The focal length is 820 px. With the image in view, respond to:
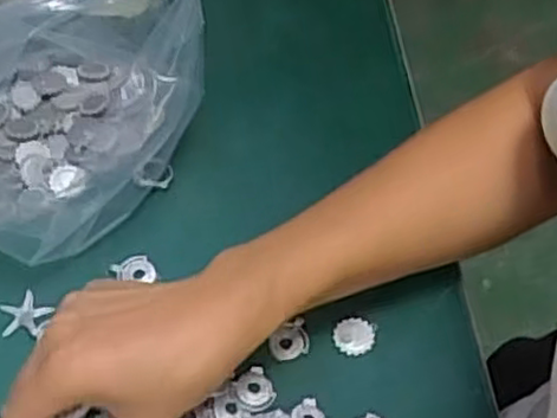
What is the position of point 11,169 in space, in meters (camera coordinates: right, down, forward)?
(-0.163, -0.024, 0.500)

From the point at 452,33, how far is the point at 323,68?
111.5 cm

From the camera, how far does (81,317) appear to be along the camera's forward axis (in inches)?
14.21

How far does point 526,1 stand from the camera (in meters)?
1.669

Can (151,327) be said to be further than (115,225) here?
No

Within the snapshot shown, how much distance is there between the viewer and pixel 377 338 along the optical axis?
436 mm

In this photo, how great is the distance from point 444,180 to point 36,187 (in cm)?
24.3

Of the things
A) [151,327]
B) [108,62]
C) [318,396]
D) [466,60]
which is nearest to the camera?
[151,327]

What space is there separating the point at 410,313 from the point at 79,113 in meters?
0.243

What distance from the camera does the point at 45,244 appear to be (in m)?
0.448

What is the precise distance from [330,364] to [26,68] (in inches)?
10.86

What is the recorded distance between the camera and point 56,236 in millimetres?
450

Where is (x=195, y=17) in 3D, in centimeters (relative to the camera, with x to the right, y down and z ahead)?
(-4.4, -10.1, 43.4)

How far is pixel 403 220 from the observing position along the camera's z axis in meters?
0.395

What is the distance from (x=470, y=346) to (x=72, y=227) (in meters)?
0.226

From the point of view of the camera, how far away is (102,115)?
20.47 inches

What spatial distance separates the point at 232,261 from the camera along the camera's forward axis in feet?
1.237

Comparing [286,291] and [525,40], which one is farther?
[525,40]

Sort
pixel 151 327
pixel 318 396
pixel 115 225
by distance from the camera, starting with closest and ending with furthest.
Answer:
pixel 151 327 < pixel 318 396 < pixel 115 225

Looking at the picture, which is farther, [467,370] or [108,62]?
[108,62]

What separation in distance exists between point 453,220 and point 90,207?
0.202 m

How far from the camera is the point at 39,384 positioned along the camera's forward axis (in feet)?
1.162

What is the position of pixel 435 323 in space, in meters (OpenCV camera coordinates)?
(0.084, 0.061, 0.439)
